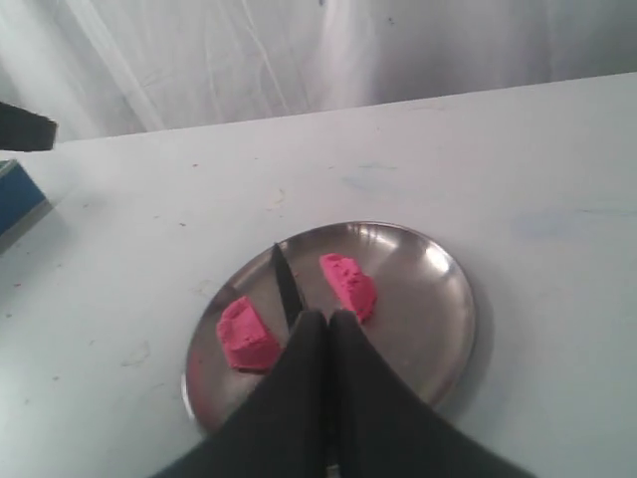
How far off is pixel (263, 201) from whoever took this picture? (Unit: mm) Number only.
650

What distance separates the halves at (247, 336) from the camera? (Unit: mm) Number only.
432

